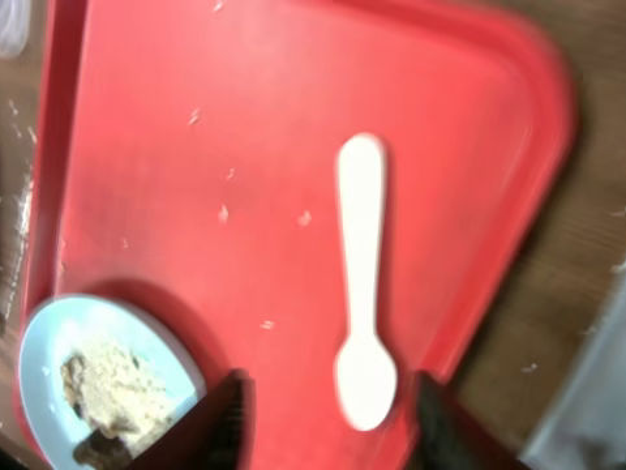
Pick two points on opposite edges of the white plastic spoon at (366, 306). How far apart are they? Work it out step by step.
True size ≈ 16.9 cm
Edges: (366, 133), (366, 430)
Apparent size = 430 - 133 = 297 px
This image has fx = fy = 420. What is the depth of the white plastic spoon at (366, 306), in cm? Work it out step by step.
Distance from the camera = focal length × true size / apparent size = 420 × 16.9 / 297 = 23.9 cm
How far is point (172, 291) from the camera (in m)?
0.29
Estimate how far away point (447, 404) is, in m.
0.07
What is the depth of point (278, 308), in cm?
25.7
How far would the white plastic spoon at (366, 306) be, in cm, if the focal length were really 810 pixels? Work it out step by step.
Distance from the camera = focal length × true size / apparent size = 810 × 16.9 / 297 = 46.1 cm
